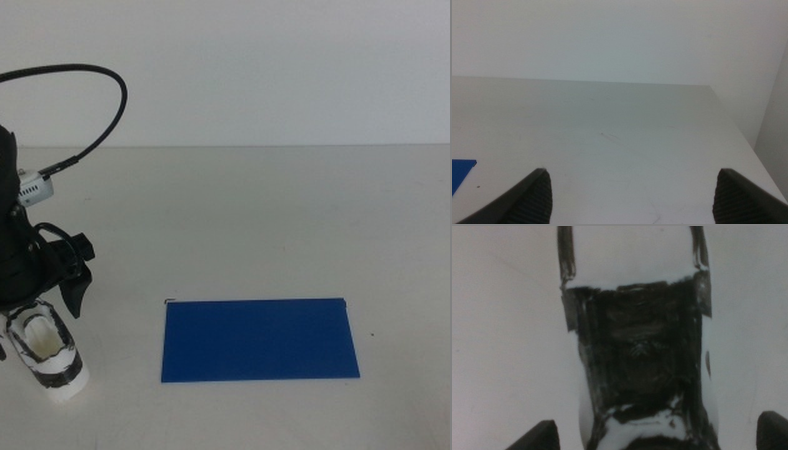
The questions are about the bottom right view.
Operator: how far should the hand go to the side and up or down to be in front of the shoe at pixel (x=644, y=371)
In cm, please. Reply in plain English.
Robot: To point right at the shoe at pixel (x=644, y=371), I need to shift 1 cm left and 4 cm up.
